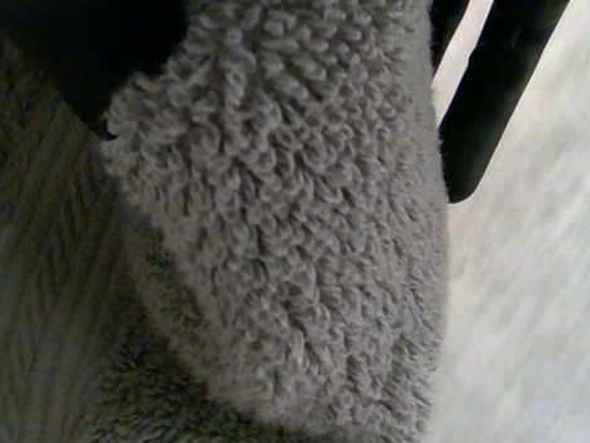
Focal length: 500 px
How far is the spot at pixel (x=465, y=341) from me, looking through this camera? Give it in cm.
~47.6 centimetres

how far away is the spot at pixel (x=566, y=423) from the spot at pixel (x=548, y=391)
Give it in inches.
~1.2 inches

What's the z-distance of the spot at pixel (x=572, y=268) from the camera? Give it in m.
~0.496 metres

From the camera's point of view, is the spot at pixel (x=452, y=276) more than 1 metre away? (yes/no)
No

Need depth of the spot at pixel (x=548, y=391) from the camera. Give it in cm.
~47.3 centimetres

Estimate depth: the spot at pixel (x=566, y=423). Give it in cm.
~46.9 centimetres

